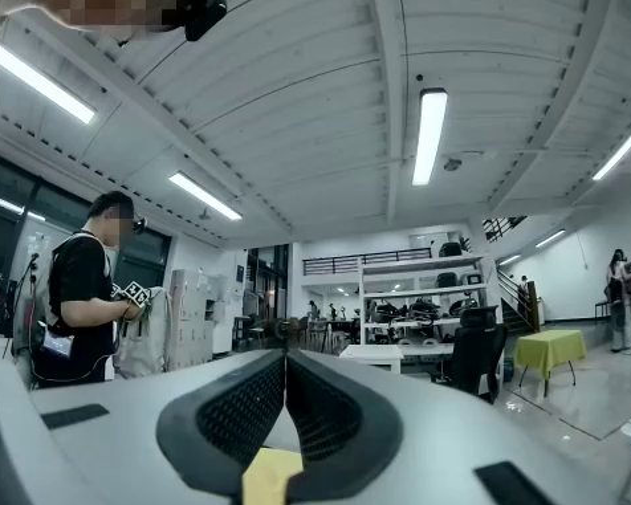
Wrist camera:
Tell me how far it is between point (191,141) and point (357,346). Report lengths in feet. Answer: Around 10.3 feet, point to point.
From the camera, how far is point (357,346)? Report lengths in feet. Answer: It's 8.1 feet away.
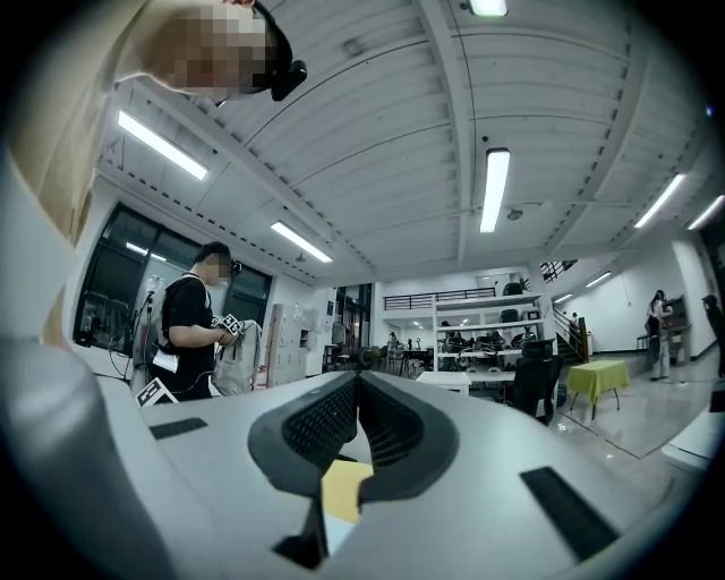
Tell me how far it is between point (323,308) and point (306,344). Report lengths in feet. Answer: Around 4.6 feet, point to point.
From the camera, how far is point (323,308)? Report lengths in feet. Answer: It's 16.7 feet away.
